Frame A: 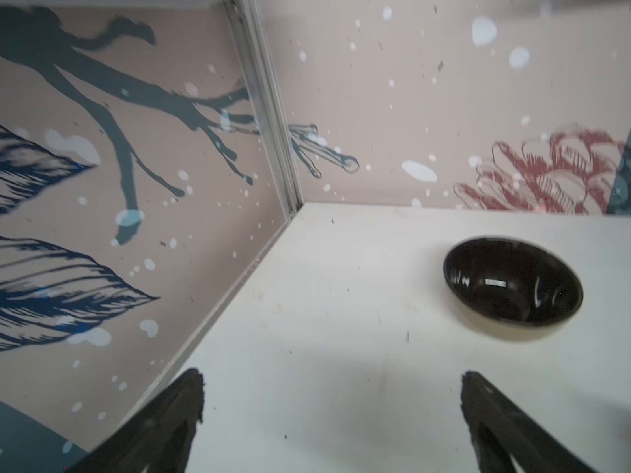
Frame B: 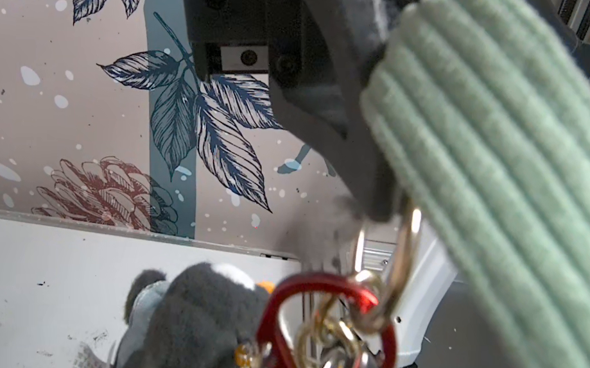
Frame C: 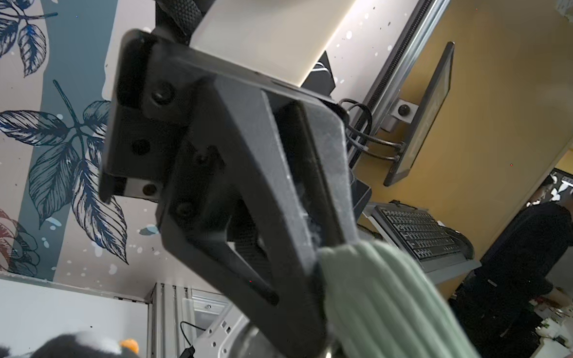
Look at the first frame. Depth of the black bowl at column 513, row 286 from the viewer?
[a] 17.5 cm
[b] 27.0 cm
[b]
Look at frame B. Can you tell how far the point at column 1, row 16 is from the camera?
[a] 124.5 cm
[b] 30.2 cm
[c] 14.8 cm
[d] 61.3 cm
[d]
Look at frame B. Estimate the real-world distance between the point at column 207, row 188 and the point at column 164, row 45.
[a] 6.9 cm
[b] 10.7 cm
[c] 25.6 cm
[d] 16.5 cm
[c]
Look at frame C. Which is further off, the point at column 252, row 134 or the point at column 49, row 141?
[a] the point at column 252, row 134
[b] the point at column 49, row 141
[b]
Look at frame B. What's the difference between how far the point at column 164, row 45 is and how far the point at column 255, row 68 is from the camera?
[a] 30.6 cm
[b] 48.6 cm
[b]
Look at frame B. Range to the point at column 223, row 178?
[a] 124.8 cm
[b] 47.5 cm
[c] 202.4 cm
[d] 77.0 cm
[d]
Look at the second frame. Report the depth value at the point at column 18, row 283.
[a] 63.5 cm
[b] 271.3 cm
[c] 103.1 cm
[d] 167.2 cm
[a]
